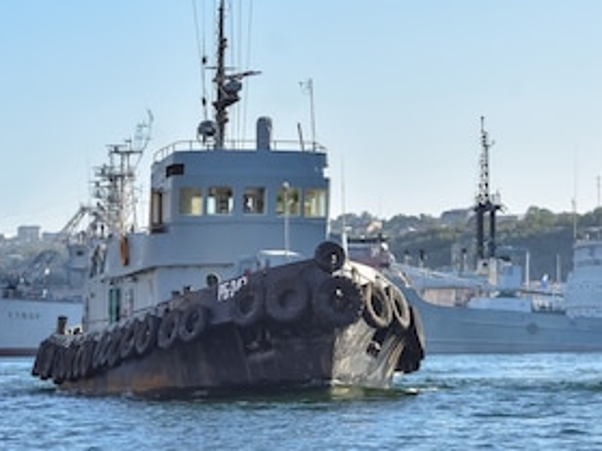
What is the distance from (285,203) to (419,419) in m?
8.60

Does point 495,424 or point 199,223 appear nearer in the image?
point 495,424

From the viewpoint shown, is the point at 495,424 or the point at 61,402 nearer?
the point at 495,424

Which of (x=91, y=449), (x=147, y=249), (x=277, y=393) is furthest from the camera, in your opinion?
(x=147, y=249)

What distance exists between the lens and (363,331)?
136ft

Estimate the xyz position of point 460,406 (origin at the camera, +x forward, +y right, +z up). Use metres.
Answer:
(43.91, 3.41, -3.87)

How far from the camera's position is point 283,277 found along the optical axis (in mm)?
40144

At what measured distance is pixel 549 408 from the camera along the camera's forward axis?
44.1m

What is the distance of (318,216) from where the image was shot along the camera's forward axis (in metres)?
48.3

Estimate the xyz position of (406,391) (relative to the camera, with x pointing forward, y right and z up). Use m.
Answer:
(47.66, 2.45, -3.85)

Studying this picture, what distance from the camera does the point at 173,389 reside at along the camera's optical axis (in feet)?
142

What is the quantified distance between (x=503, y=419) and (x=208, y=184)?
1101 cm

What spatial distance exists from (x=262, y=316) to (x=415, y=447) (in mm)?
8564

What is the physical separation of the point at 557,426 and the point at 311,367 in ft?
17.4

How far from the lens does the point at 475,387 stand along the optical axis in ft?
181

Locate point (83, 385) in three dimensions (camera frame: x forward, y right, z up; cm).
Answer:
(5262, -554, -406)

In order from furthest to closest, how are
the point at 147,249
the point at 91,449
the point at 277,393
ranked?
the point at 147,249, the point at 277,393, the point at 91,449

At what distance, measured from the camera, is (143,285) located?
50993mm

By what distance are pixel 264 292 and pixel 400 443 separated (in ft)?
26.3

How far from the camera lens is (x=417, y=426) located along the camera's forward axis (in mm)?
36566

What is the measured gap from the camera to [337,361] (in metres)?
41.0

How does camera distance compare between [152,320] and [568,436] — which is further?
[152,320]

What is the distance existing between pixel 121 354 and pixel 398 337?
6847 millimetres
